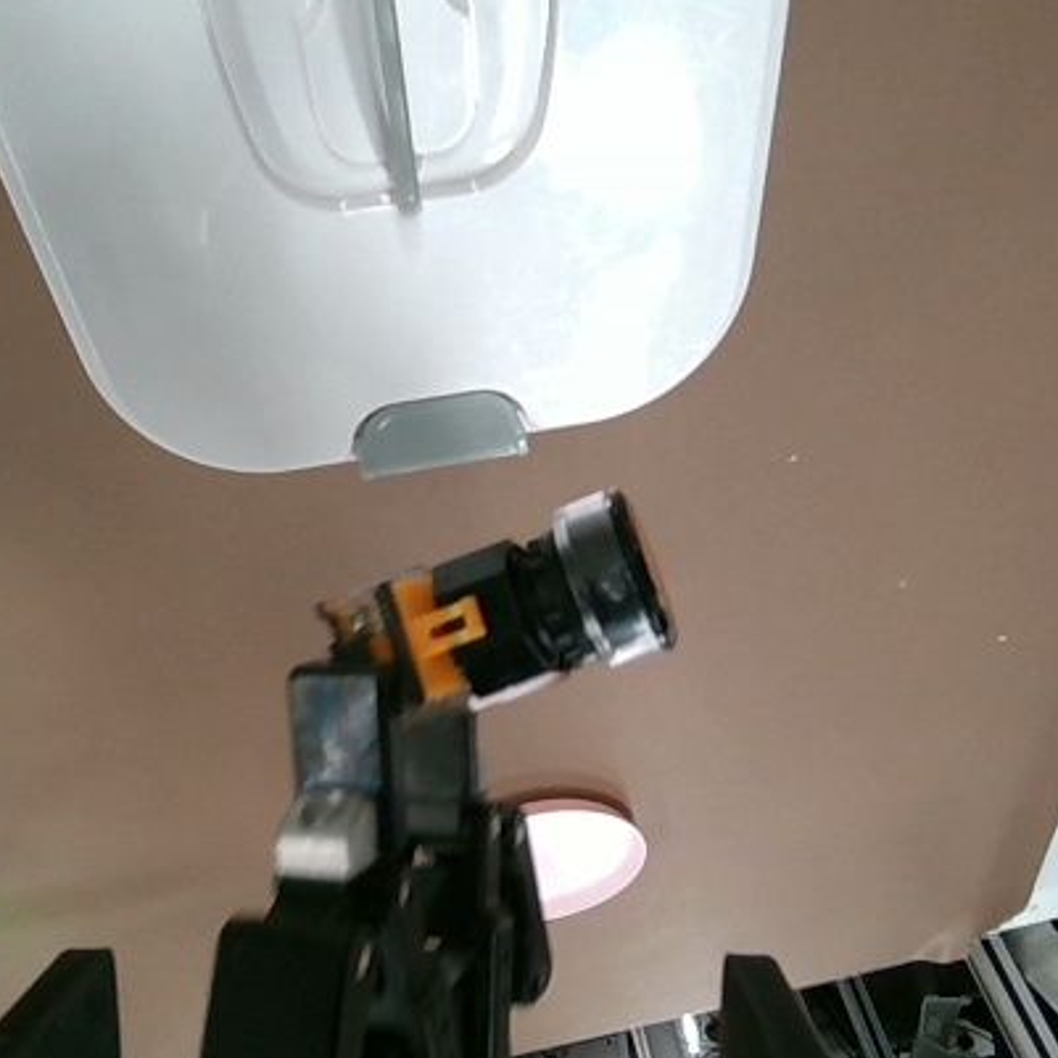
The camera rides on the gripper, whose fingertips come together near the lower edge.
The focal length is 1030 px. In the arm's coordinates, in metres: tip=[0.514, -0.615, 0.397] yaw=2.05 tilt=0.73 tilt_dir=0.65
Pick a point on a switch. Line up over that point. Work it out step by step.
Switch: pixel (515, 616)
Going straight down, the gripper lands at: (327, 284)
Error right in the picture ≈ 0.036 m
Error up in the picture ≈ -0.016 m
Picture right, in the arm's axes = (cos(yaw), sin(yaw)) = (cos(2.05), sin(2.05)) = (-0.461, 0.887)
Picture up, in the arm's axes = (-sin(yaw), cos(yaw)) = (-0.887, -0.461)
Move = error right * picture right + error up * picture up = 0.036 * (-0.461, 0.887) + (-0.016) * (-0.887, -0.461) = (-0.002, 0.039) m
Target = tip + move = (0.514, -0.615) + (-0.002, 0.039) = (0.512, -0.576) m
Distance to move = sqrt((-0.002)^2 + 0.039^2) = 0.039 m
Lined up to begin with (within 0.02 m)? 0.039 >= 0.02, so no
